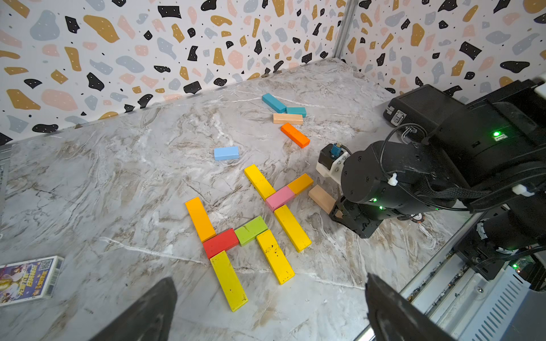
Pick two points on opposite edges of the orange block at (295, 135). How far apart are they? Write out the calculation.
True span: about 9.0 cm
Endpoints: (283, 125), (307, 145)
Span in the image = sqrt((307 - 283)^2 + (145 - 125)^2) = 31 px
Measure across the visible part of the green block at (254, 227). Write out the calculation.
True span: about 5.8 cm
Endpoints: (238, 238), (264, 222)
Span in the image = sqrt((264 - 238)^2 + (238 - 222)^2) = 31 px
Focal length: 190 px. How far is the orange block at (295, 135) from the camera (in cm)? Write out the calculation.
Distance from the camera = focal length * true span / span in the image = 190 * 9.0 / 31 = 55.2 cm
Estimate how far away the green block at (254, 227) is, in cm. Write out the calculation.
Distance from the camera = focal length * true span / span in the image = 190 * 5.8 / 31 = 35.5 cm
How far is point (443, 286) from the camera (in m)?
0.353
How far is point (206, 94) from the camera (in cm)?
61.7
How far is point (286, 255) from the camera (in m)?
0.363
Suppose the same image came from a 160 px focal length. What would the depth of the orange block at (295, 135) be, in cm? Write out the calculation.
Distance from the camera = focal length * true span / span in the image = 160 * 9.0 / 31 = 46.5 cm
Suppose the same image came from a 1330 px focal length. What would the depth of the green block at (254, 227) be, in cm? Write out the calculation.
Distance from the camera = focal length * true span / span in the image = 1330 * 5.8 / 31 = 248.8 cm
